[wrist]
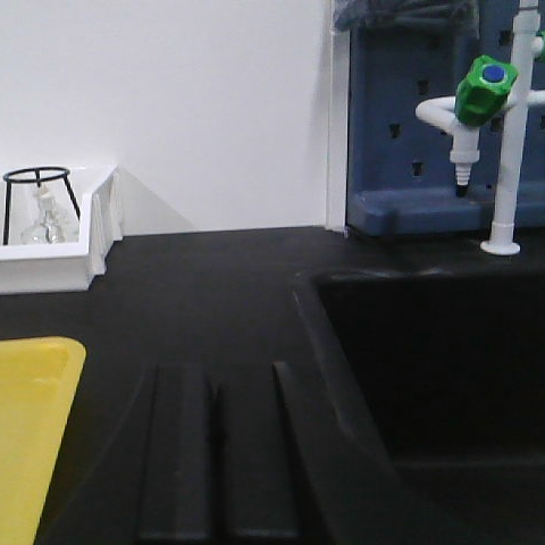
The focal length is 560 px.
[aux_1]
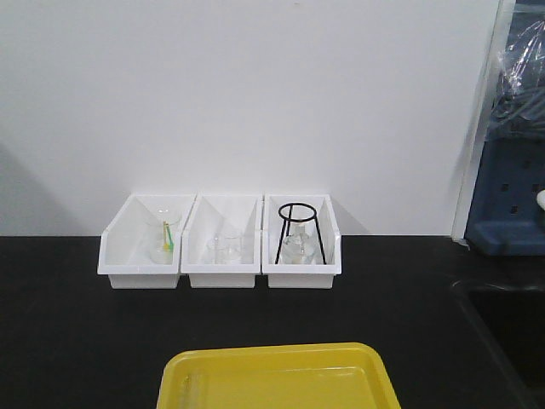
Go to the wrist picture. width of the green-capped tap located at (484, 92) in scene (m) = 0.045
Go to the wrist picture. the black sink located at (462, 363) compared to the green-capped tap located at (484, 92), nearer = green-capped tap
